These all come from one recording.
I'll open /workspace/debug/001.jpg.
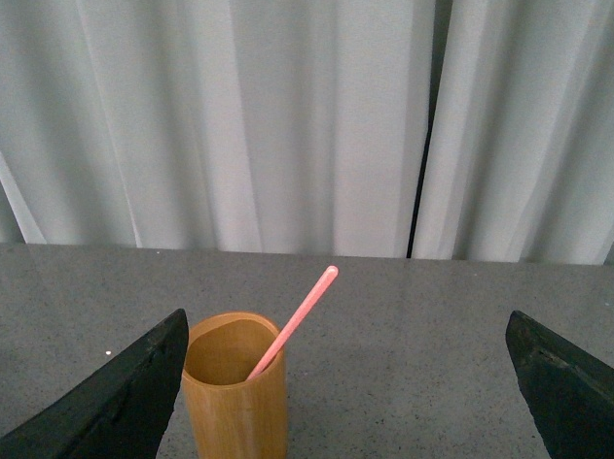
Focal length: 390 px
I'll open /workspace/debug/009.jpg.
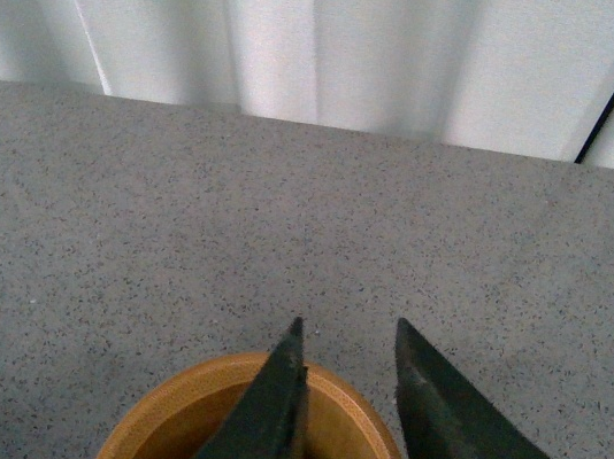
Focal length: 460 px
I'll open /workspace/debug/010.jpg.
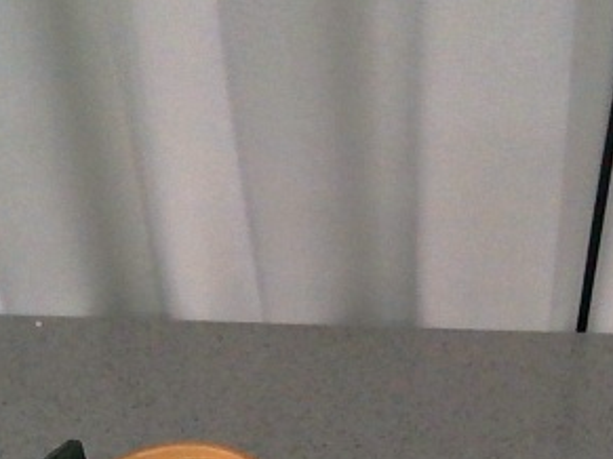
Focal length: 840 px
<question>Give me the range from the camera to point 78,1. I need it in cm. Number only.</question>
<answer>58.2</answer>
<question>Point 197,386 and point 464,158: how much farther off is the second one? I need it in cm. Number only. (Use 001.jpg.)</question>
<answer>29.4</answer>
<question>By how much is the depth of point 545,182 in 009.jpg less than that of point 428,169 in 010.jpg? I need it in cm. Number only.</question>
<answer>20.3</answer>
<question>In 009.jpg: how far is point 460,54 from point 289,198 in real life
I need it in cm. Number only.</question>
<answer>18.3</answer>
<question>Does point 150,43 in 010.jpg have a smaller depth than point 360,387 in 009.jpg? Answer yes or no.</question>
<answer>No.</answer>
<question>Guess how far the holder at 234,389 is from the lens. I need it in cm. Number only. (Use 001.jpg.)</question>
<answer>25.9</answer>
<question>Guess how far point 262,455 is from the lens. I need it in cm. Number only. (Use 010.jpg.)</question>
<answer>51.6</answer>
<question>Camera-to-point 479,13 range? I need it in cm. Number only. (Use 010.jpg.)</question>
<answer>52.5</answer>
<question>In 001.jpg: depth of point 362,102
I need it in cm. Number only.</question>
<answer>51.9</answer>
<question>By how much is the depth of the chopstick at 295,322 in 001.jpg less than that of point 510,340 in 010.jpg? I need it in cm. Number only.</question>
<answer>34.5</answer>
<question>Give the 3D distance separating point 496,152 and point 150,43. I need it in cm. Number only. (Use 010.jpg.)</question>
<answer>24.0</answer>
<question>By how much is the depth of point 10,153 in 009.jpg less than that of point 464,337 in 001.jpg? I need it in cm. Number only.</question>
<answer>8.7</answer>
